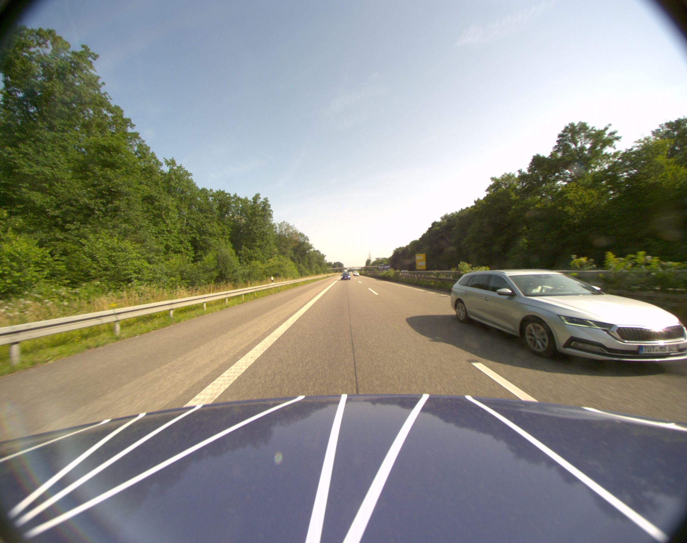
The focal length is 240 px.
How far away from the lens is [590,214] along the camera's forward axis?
3865 centimetres

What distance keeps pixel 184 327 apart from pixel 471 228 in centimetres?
6883

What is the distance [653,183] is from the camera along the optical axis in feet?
94.1

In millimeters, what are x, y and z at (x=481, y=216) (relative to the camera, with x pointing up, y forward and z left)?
(14523, 60465, -34386)

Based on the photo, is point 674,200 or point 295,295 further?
point 674,200

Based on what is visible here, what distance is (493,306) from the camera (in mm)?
6071

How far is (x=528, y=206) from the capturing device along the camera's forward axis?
161 ft

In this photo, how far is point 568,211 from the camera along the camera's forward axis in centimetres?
3852

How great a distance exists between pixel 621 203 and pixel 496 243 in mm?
25141

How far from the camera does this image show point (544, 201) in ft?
131

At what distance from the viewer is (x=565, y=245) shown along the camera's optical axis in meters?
38.6

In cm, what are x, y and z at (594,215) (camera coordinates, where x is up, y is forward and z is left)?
(945, 3905, -4034)

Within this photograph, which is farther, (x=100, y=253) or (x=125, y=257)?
(x=125, y=257)

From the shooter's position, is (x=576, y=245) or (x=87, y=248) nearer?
(x=87, y=248)

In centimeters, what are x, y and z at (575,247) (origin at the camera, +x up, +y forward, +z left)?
(391, 3501, -3353)

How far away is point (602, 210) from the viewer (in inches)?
1392

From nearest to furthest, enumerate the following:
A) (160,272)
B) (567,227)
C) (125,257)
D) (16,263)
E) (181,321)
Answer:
(181,321), (16,263), (125,257), (160,272), (567,227)

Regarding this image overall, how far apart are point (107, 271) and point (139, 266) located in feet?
9.66

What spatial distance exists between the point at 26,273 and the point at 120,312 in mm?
11270

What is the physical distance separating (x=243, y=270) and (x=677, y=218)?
5750 centimetres

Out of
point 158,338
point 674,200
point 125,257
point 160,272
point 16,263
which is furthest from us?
point 674,200

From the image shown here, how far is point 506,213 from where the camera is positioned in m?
54.1

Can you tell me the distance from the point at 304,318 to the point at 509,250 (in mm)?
57358
